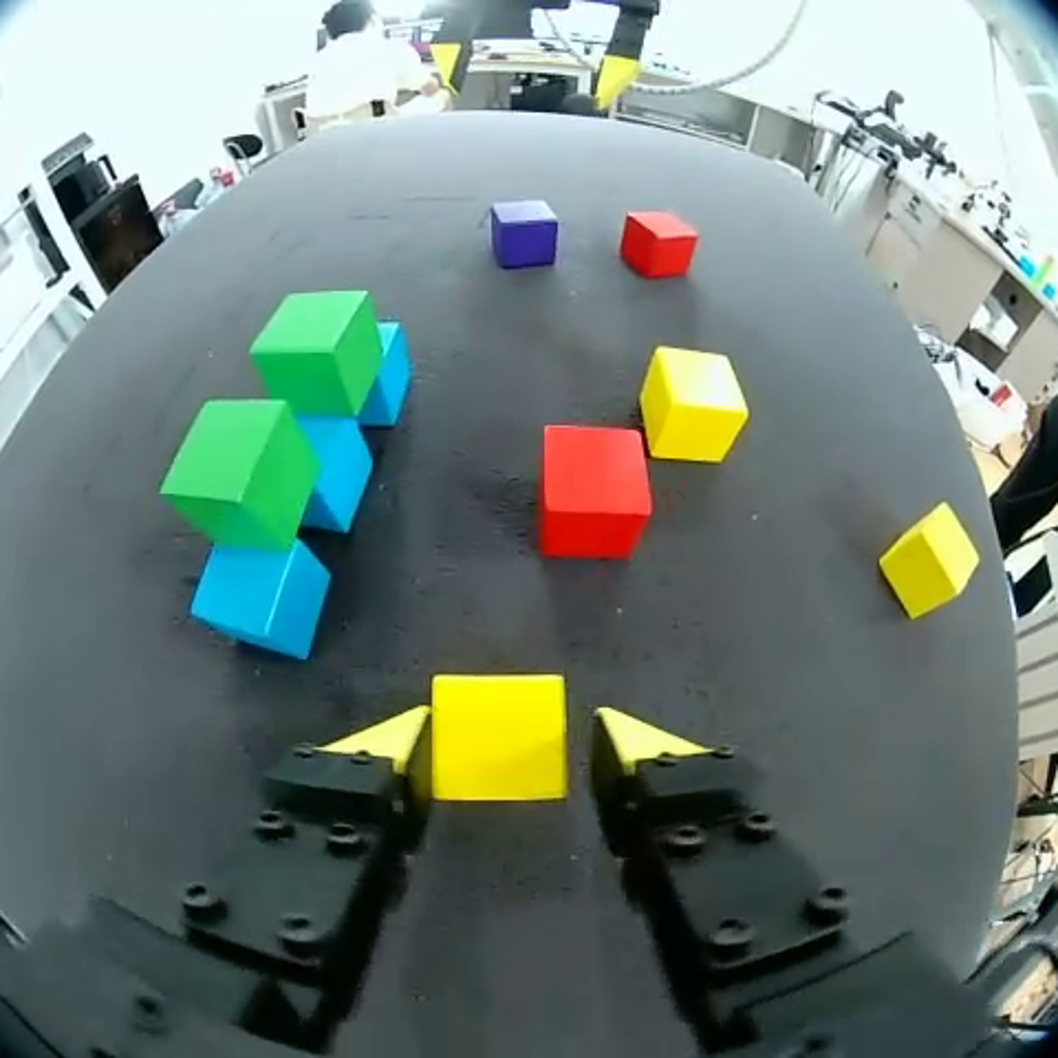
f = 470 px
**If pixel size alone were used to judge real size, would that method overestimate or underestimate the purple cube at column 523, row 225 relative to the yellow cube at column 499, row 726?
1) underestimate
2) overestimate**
1

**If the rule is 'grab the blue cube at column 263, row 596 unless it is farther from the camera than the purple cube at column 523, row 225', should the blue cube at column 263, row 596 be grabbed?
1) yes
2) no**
1

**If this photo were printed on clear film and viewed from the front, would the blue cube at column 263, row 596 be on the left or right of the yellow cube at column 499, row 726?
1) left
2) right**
1

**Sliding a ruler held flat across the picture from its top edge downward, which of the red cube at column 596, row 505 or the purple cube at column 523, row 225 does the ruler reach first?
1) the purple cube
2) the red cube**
1

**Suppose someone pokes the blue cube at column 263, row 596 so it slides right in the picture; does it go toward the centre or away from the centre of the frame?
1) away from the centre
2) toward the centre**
2

